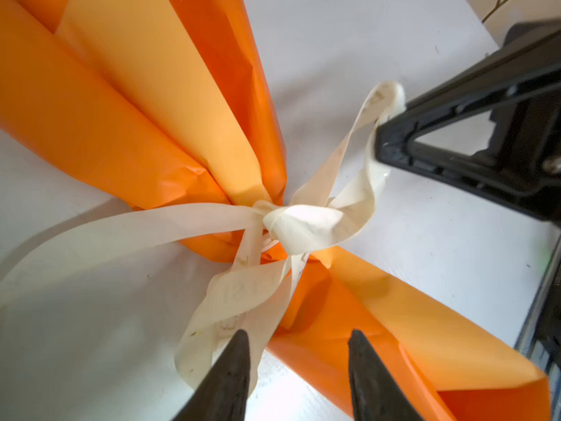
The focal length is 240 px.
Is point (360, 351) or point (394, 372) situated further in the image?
point (394, 372)

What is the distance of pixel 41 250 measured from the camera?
0.520 feet

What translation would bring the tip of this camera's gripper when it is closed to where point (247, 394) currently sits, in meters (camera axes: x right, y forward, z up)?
(-0.020, -0.002, -0.016)

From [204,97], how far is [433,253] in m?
0.253

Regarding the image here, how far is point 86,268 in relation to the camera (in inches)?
6.37

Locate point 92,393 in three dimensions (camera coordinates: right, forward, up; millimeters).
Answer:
(-111, 149, -101)

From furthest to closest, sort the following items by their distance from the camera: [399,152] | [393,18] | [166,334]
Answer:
[393,18] > [166,334] > [399,152]

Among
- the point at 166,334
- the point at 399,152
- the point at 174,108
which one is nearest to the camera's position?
the point at 399,152

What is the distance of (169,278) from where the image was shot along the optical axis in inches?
6.74

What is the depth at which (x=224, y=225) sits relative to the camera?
16.4 centimetres

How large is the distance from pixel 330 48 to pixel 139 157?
24.1cm

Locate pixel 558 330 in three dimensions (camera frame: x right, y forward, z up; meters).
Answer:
(0.325, 0.246, -0.131)

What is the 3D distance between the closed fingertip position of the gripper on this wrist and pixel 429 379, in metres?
0.074

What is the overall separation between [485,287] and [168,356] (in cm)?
31.7

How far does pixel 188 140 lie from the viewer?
0.449ft

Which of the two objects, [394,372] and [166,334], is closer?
[394,372]

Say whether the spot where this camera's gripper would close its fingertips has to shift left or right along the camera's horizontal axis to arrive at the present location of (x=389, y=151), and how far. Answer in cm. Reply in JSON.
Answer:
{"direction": "right", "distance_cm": 4.1}

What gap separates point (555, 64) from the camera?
2.92 inches

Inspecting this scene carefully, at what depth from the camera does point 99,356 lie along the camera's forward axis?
15.3 centimetres

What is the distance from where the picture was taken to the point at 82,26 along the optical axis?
11.4cm

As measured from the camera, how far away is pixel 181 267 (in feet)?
0.572

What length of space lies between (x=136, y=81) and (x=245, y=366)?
5.12 inches

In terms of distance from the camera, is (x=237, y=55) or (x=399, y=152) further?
(x=237, y=55)

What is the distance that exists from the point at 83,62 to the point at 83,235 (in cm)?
9.7

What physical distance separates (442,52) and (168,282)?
0.452 m

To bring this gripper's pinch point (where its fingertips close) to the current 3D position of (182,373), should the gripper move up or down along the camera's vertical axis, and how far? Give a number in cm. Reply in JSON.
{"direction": "down", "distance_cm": 4.3}

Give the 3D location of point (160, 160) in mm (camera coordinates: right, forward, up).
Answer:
(-71, 146, 28)
